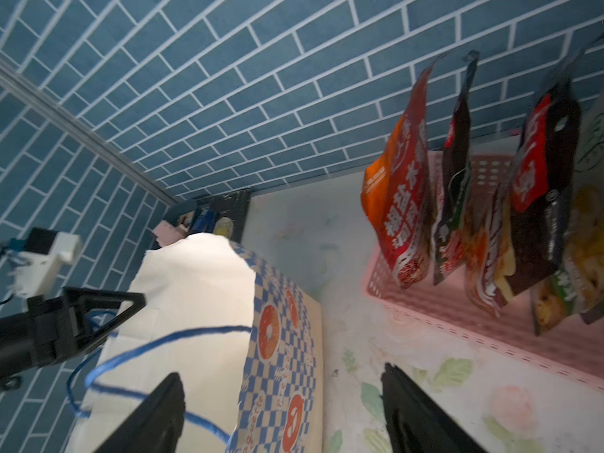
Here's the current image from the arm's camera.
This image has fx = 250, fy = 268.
The pink basket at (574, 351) is located 41.5 cm from the end effector's fingertips.
